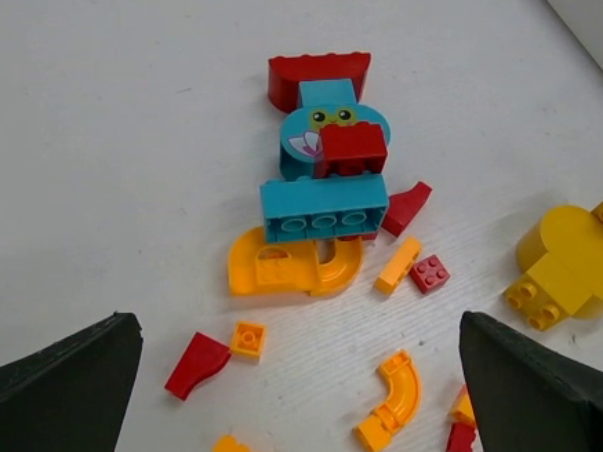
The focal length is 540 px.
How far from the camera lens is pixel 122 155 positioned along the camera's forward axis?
12.95 inches

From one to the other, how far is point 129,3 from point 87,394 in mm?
335

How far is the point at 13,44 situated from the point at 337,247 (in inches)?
9.89

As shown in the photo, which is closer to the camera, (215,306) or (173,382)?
(173,382)

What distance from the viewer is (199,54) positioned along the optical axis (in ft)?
1.208

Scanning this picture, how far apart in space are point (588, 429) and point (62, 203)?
0.299m

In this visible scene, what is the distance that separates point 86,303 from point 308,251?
12.1cm

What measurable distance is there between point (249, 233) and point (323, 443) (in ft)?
0.379

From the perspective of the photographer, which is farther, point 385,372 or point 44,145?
point 44,145

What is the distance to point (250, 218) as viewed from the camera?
31.5 cm

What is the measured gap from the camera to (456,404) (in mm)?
268

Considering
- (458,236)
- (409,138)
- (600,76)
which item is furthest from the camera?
(600,76)

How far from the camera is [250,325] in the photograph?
0.904 ft

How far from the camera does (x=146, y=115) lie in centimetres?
34.3

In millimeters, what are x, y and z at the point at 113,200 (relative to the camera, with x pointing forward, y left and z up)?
(315, 108, 14)

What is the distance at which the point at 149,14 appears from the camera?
1.252 ft

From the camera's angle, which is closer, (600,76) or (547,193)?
(547,193)

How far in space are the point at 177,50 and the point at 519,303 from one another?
26.9 centimetres

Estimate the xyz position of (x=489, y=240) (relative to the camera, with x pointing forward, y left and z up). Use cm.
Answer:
(31.8, -11.2, -0.9)

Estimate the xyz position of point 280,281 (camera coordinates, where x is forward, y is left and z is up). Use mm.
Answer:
(277, 11, -29)

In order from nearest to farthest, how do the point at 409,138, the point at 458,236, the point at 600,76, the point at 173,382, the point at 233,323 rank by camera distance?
the point at 173,382
the point at 233,323
the point at 458,236
the point at 409,138
the point at 600,76

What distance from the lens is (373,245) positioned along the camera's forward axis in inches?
12.25

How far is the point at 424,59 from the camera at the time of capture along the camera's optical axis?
38.0cm
